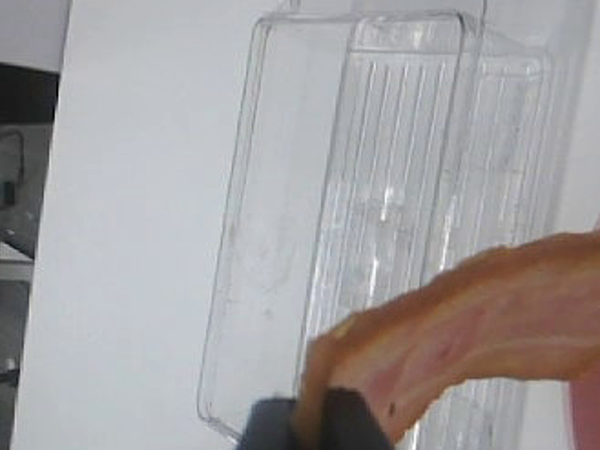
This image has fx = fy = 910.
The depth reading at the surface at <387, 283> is 398mm.
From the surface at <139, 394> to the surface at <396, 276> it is 244mm.
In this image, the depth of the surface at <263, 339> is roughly 459mm.
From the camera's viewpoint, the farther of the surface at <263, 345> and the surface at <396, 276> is the surface at <263, 345>.
